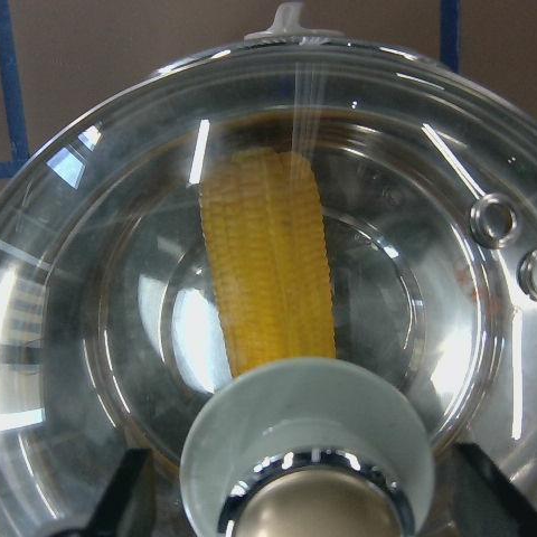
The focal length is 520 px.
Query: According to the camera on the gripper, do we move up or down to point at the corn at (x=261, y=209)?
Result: up
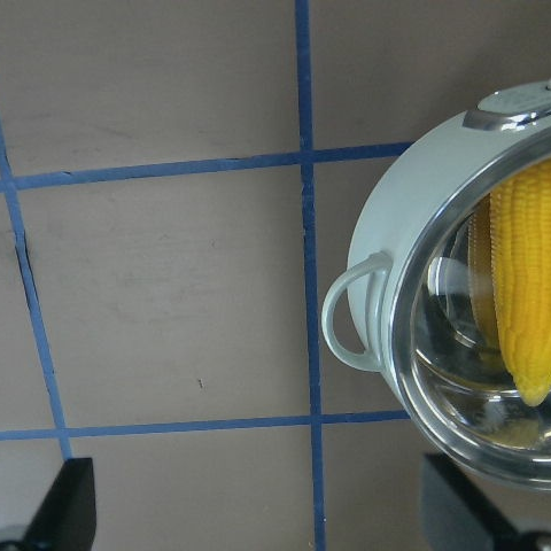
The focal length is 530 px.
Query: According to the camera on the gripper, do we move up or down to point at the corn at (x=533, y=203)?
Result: up
